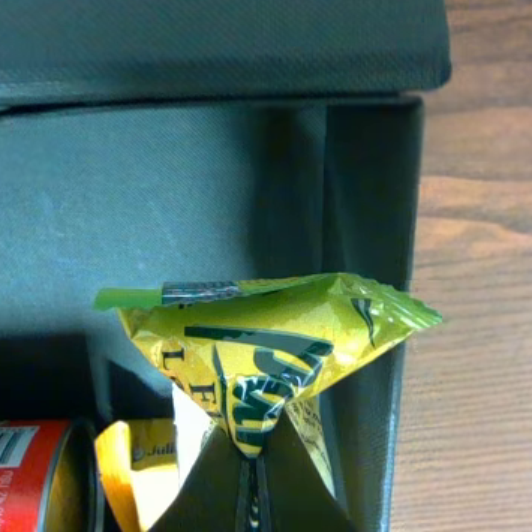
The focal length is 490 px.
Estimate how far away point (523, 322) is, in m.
0.191
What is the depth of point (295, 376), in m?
0.081
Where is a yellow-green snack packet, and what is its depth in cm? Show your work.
Pixel: (255, 342)
Endpoints: (265, 280), (274, 424)
Size in pixels = √((274 − 265)² + (424 − 280)²) = 144 px
True size ≈ 2.5 cm
Depth = focal length × true size ÷ size in pixels = 490 × 2.5 ÷ 144 = 8.5 cm
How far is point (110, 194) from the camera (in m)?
0.163
